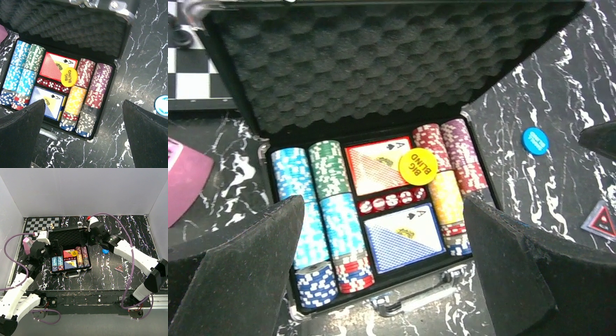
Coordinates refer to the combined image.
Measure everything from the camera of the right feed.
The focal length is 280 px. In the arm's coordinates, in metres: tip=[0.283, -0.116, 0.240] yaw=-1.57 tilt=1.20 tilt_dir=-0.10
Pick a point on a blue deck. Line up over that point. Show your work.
Blue deck: at (402, 238)
Spot straight below the gripper: (342, 232)
Gap right in the picture ≈ 0.077 m
Gap up in the picture ≈ -0.004 m
Picture right, in the arm's axes = (cos(yaw), sin(yaw)) = (cos(-1.57), sin(-1.57)) = (0.001, -1.000)
Picture up, in the arm's axes = (-sin(yaw), cos(yaw)) = (1.000, 0.001)
Move = gap right × picture right + gap up × picture up = 0.077 × (0.001, -1.000) + (-0.004) × (1.000, 0.001) = (-0.004, -0.077) m
New position = tip + move = (0.283, -0.116) + (-0.004, -0.077) = (0.279, -0.193) m
Distance to move = √((-0.004)² + (-0.077)²) = 0.077 m
Lined up before the move (within 0.02 m)? 0.077 ≥ 0.02, so no
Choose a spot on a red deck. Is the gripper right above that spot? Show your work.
Red deck: at (378, 164)
Spot straight below the gripper: (342, 232)
Gap right in the picture ≈ 0.044 m
Gap up in the picture ≈ 0.090 m
Picture right, in the arm's axes = (cos(yaw), sin(yaw)) = (cos(-1.57), sin(-1.57)) = (0.001, -1.000)
Picture up, in the arm's axes = (-sin(yaw), cos(yaw)) = (1.000, 0.001)
Move = gap right × picture right + gap up × picture up = 0.044 × (0.001, -1.000) + 0.090 × (1.000, 0.001) = (0.090, -0.044) m
New position = tip + move = (0.283, -0.116) + (0.090, -0.044) = (0.373, -0.160) m
Distance to move = √(0.090² + (-0.044)²) = 0.100 m
Lined up (within 0.02 m)? 0.100 ≥ 0.02, so no
